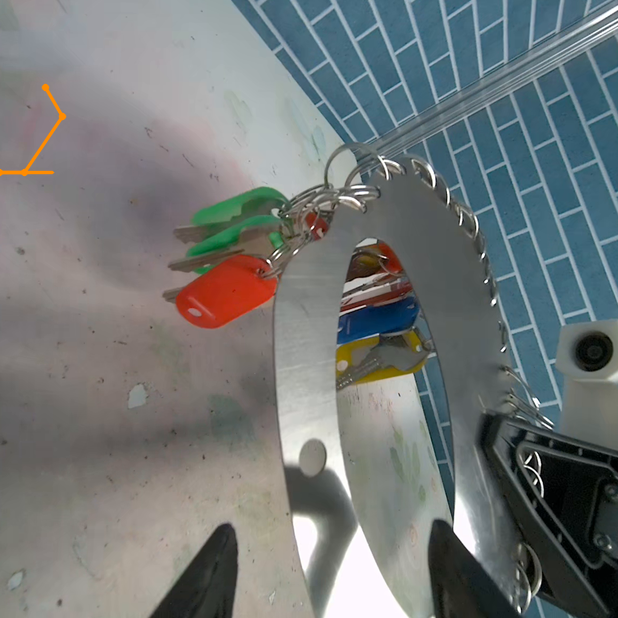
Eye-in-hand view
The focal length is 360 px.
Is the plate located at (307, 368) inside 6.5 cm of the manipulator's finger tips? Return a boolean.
true
